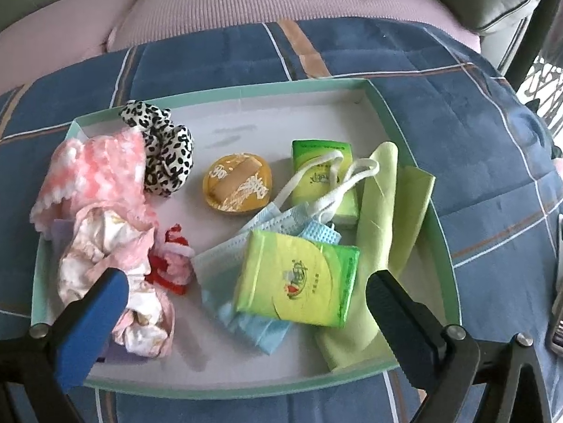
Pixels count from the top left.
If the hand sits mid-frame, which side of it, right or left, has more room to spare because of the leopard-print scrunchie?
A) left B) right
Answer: B
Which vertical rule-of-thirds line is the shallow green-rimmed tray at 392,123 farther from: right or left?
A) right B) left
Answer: B
